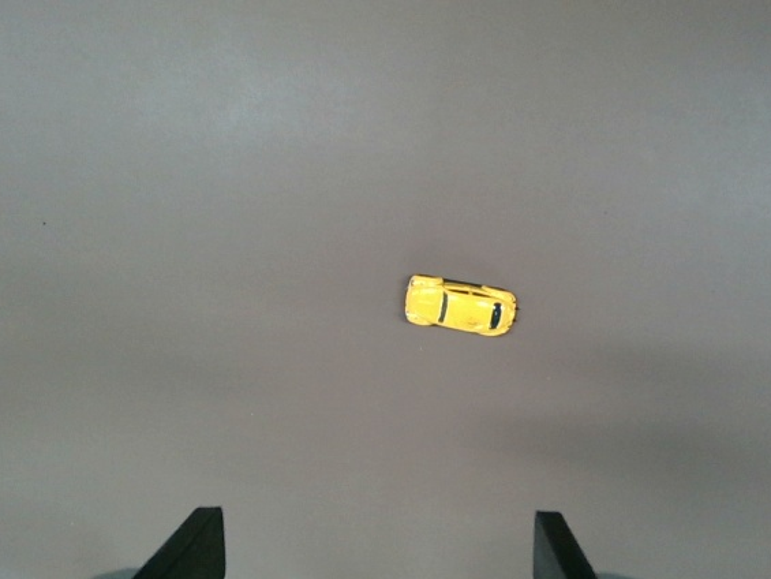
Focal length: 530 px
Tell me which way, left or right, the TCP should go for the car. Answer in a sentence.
The lateral correction needed for the car is to the right.
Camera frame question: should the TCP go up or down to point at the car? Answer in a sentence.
In image space, the end effector points at the car after moving up.
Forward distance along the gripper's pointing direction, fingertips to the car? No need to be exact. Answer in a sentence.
The forward distance from the fingertips along the gripper's axis to the car is 34 cm.
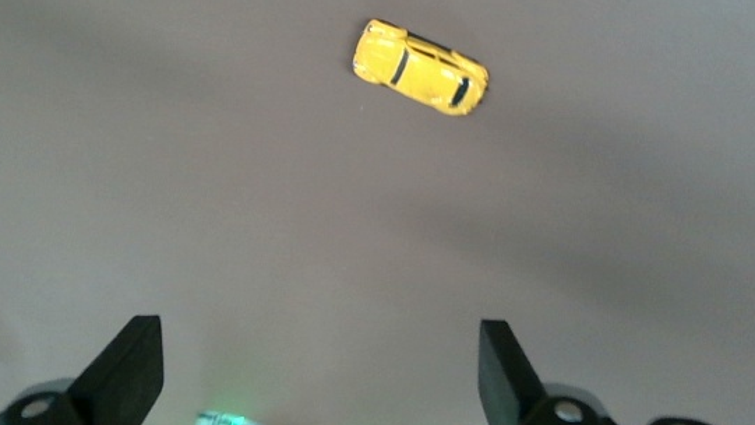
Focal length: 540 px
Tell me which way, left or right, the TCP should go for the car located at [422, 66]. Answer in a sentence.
The lateral correction needed for the car located at [422, 66] is to the right.
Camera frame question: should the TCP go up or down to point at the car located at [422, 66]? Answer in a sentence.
In image space, the end effector points at the car located at [422, 66] after moving up.
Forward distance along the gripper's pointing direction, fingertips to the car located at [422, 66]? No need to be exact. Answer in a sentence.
The forward distance from the fingertips along the gripper's axis to the car located at [422, 66] is 25 cm.
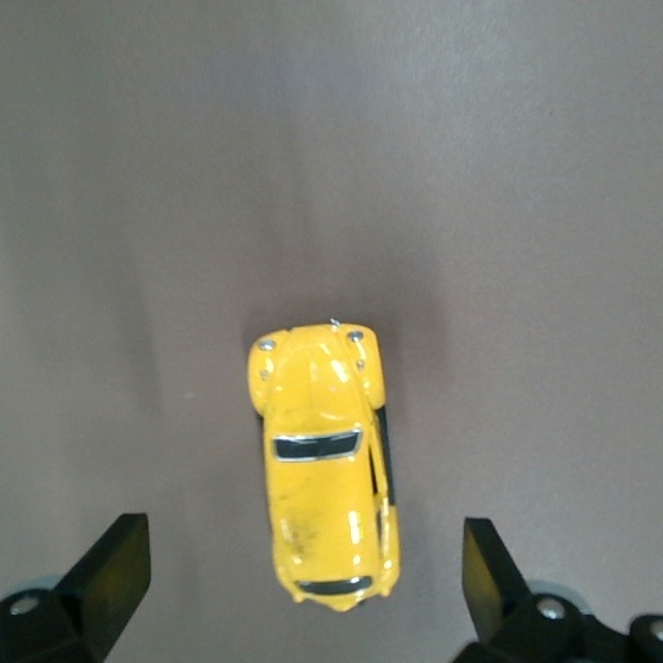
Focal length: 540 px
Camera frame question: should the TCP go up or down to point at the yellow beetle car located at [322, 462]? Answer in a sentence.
In image space, the end effector points at the yellow beetle car located at [322, 462] after moving up.
